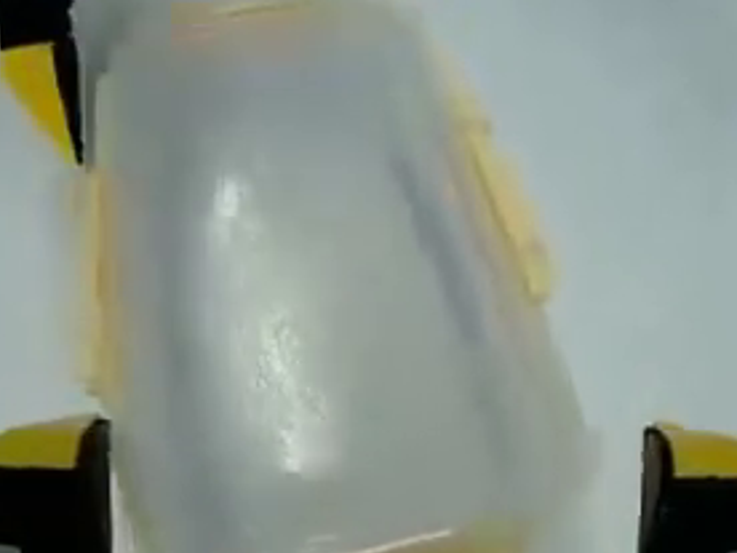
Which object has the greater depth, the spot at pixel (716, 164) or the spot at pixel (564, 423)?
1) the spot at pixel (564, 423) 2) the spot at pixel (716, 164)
2

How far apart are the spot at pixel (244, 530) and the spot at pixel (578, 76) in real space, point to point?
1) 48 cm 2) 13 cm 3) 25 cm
3

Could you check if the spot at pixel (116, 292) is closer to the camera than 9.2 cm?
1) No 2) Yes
1

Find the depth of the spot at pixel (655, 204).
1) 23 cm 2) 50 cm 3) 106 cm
1

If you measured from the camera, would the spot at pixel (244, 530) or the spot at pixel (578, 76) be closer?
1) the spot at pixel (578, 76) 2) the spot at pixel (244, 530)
2

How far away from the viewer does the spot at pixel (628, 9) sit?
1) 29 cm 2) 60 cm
1

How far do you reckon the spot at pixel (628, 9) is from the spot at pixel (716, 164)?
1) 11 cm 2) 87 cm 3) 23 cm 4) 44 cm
1

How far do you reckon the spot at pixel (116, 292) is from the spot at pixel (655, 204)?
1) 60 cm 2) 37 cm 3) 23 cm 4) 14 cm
3

